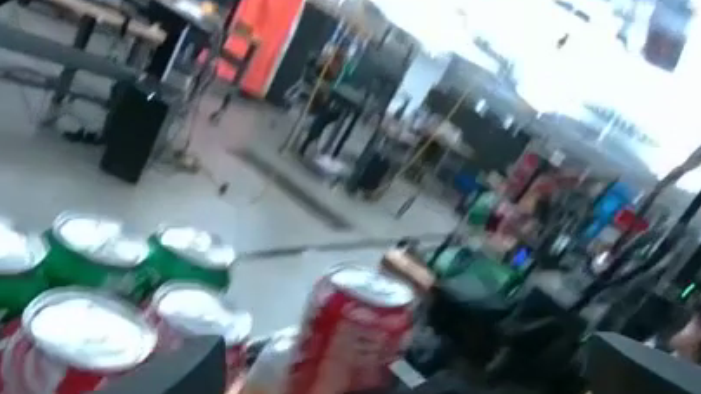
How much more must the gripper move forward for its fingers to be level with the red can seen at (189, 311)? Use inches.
7.0
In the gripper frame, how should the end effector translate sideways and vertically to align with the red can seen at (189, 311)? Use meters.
left 0.102 / down 0.071
